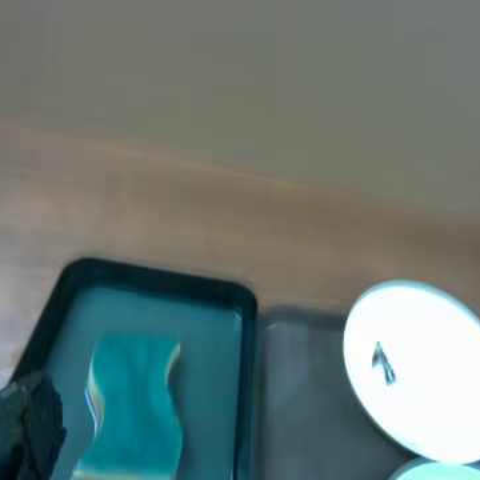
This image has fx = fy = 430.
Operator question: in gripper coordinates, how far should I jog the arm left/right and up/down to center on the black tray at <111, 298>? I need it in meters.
To line the gripper up with the black tray at <111, 298> in its own frame, it should move 0.164 m to the left and 0.167 m down.
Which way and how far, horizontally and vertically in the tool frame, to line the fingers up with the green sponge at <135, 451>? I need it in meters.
Move 0.101 m to the left and 0.199 m down.
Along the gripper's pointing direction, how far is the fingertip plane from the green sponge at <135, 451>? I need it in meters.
The green sponge at <135, 451> is 0.139 m ahead.
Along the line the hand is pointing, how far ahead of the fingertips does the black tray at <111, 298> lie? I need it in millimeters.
289 mm along the approach axis.
